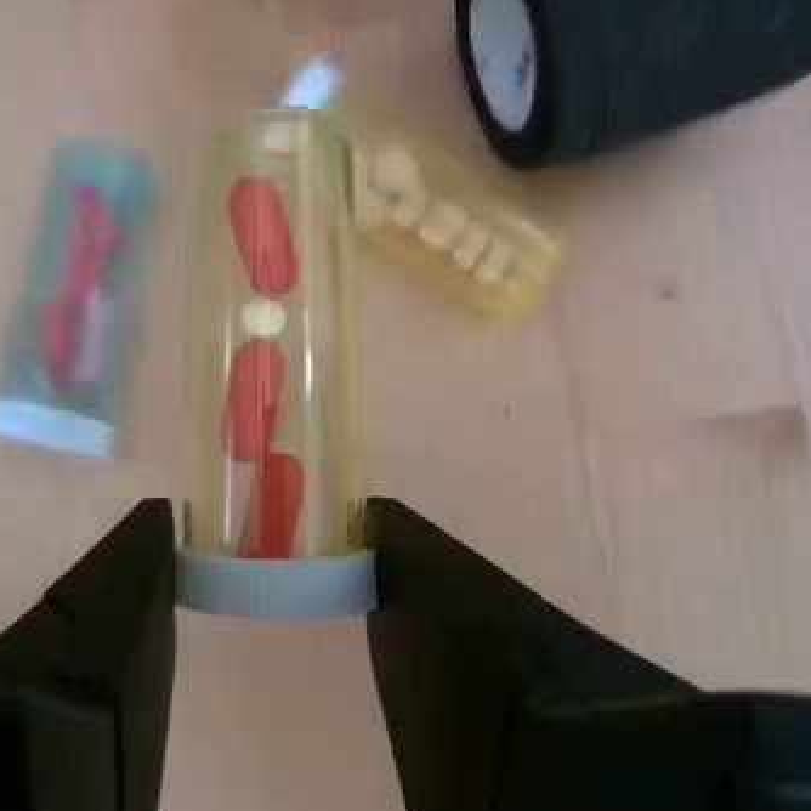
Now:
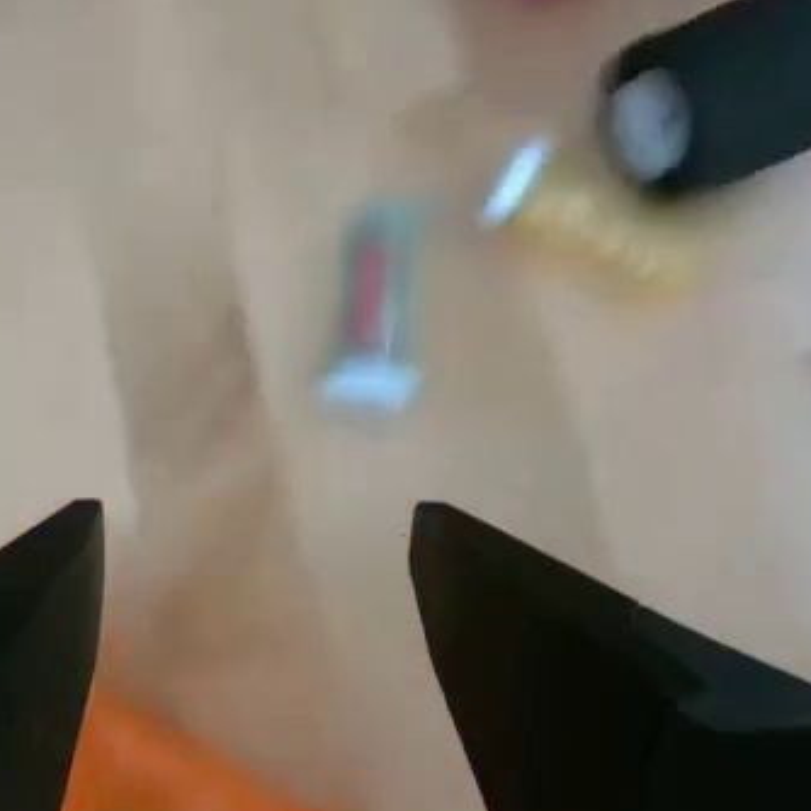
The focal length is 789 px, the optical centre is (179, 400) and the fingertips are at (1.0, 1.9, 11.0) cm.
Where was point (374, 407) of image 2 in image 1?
[66, 447]
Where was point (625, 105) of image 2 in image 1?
[478, 24]
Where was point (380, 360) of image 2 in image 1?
[76, 386]
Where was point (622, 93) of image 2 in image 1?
[476, 5]
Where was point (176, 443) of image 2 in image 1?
out of view
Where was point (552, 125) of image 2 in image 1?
[393, 38]
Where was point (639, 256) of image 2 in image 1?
[479, 250]
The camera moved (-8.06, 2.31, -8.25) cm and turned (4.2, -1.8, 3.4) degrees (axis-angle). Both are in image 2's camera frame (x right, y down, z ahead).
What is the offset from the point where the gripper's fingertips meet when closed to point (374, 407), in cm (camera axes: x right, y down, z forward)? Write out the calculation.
Same point in image 1: (66, 447)
Lens distortion: small
Without the rotation = (66, 447) rotated by (-4.2, 1.8, -3.4) degrees = (95, 511)
Disparity in x = 95 - 374 = -279 px
Pixels from centre = 95 - 179 = -84 px
Depth = (focal length * move right - pixels from centre * move ahead) / disparity = (789 * (-8.06) - (-84) * (-8.25)) / (-279) = (-6359.34 - 693) / (-279) = -7052.34 / (-279) = 25.3 cm
Right of the camera = (x - centre x) * depth / focal length = (374 - 179) * 25.3 / 789 = 6.3 cm
Down from the camera = (y - centre y) * depth / focal length = (407 - 400) * 25.3 / 789 = 0.2 cm
Offset = (right, down, depth) - fingertips = (6.3, 0.2, 25.3) - (1.0, 1.9, 11.0) = (5.3, -1.7, 14.3) cm
Between the fingers? no
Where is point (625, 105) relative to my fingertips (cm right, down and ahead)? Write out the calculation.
Same point in image 1: (478, 24)
Lens distortion: small
Without the rotation = (478, 24) rotated by (-4.2, 1.8, -3.4) degrees = (476, 72)
Disparity in x = 476 - 625 = -149 px
Pixels from centre = 476 - 179 = 297 px
Depth = (focal length * move right - pixels from centre * move ahead) / disparity = (789 * (-8.06) - 297 * (-8.25)) / (-149) = (-6359.34 - (-2450.25)) / (-149) = -3909.09 / (-149) = 26.2 cm
Right of the camera ≈ 15.0 cm
Down from the camera ≈ -9.9 cm
Offset = (right, down, depth) - fingertips = (15.0, -9.9, 26.2) - (1.0, 1.9, 11.0) = (14.0, -11.8, 15.2) cm
Between the fingers? no
